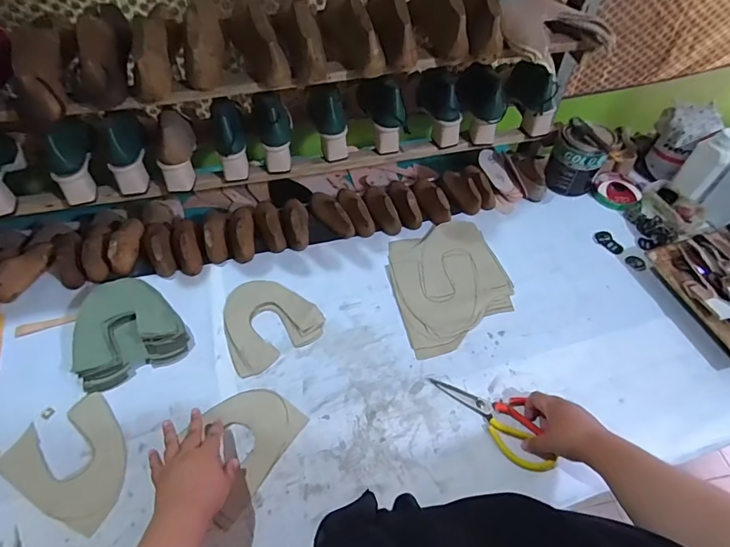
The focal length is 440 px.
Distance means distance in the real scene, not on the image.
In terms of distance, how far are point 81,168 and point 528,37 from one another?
0.817m

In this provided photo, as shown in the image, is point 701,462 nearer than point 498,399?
No

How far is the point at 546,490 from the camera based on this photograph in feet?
2.048

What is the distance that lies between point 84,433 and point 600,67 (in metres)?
1.537

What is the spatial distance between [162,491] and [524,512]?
1.444 feet

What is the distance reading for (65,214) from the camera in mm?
1051

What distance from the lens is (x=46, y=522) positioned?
2.007 feet

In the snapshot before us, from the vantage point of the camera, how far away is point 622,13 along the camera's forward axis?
1.160m

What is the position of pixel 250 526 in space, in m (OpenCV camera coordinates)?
(-0.160, 0.353, 0.610)

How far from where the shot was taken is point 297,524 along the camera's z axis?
2.005 feet

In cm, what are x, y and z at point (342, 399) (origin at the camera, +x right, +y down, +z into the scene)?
(-3.7, 20.5, 71.7)

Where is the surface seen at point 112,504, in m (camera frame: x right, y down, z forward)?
(-0.360, 0.330, 0.627)

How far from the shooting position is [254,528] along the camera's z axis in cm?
60.6

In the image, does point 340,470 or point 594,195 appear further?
point 594,195

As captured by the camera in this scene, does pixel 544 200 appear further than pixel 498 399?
Yes

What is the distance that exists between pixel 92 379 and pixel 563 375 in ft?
2.569

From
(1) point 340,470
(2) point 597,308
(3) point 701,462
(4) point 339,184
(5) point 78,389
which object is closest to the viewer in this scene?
(1) point 340,470

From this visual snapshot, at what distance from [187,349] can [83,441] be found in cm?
19.8

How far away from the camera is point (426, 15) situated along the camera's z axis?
77.7cm

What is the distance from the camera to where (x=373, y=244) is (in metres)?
0.911

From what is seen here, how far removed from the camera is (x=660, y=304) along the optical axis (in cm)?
82.0

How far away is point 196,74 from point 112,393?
0.523 m

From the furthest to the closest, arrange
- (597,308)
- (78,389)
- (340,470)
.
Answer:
(597,308) → (78,389) → (340,470)
